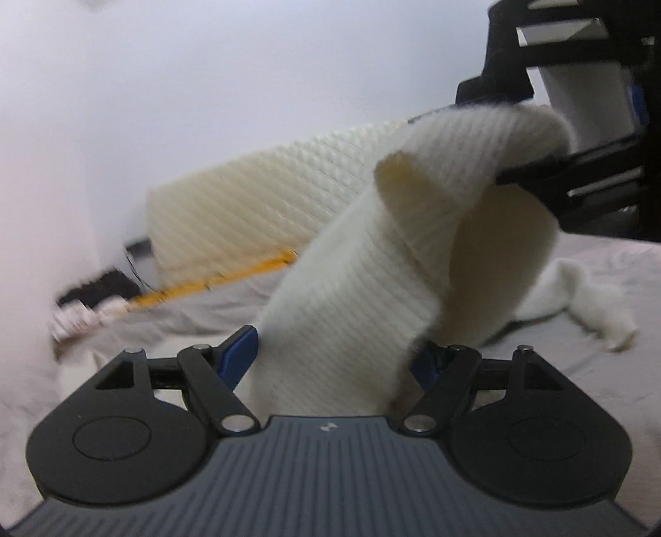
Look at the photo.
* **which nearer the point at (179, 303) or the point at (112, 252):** the point at (179, 303)
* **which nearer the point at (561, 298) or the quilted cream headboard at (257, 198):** the point at (561, 298)
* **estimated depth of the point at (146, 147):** 1.224 metres
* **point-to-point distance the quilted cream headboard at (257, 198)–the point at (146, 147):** 0.678 metres
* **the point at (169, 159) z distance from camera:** 1.235 metres
